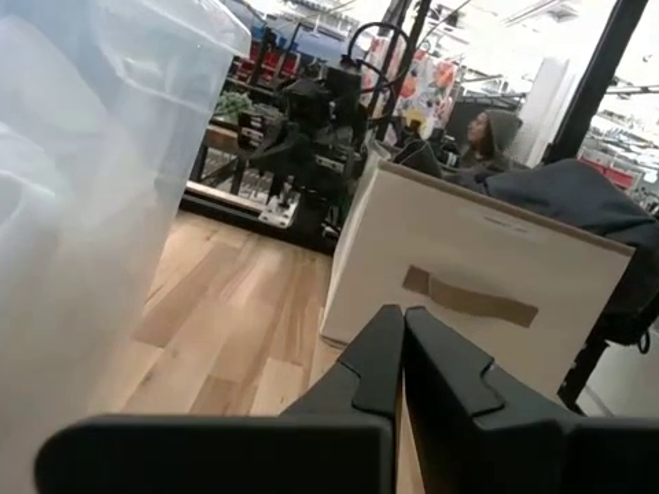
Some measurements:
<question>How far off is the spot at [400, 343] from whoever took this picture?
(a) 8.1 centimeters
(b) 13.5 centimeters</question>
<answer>a</answer>
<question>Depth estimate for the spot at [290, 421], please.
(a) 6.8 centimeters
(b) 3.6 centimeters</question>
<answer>b</answer>
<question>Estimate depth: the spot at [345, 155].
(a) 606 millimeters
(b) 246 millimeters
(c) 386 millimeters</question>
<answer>a</answer>
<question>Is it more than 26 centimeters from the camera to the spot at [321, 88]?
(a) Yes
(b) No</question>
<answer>a</answer>
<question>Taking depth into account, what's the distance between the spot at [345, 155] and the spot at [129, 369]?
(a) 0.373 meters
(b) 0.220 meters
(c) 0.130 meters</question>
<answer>a</answer>
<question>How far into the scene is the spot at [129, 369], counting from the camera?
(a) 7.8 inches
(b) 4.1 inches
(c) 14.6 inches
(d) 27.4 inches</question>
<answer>c</answer>
